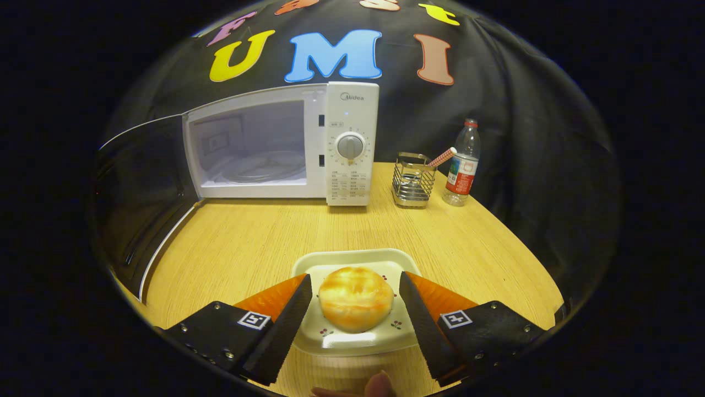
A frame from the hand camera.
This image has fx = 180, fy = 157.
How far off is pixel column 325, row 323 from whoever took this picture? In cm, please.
13.7 centimeters.
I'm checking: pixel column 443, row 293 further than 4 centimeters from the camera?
Yes.
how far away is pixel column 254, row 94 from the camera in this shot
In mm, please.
193 millimeters.
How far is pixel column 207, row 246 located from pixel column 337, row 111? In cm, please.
31.5 centimeters.
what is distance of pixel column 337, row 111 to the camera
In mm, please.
221 millimeters.
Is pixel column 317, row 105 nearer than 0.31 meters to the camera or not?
Yes.
